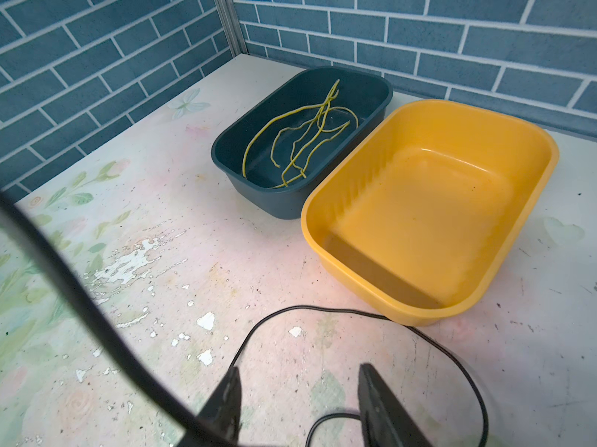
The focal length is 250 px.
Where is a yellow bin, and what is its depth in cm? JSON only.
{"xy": [358, 185], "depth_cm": 31.4}
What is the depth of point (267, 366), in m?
0.241
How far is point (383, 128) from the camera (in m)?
0.301
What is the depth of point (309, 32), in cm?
53.6
